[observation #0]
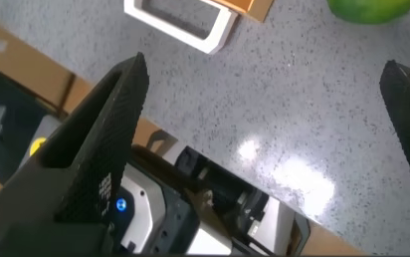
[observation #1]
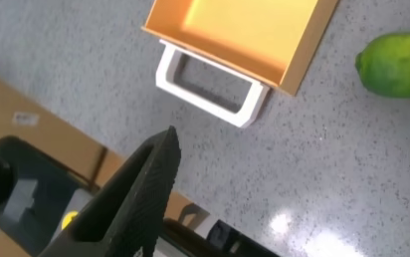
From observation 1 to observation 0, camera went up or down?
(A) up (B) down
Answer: B
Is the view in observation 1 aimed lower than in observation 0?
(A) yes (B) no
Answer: B
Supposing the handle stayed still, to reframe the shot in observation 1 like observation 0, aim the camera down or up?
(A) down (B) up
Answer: A
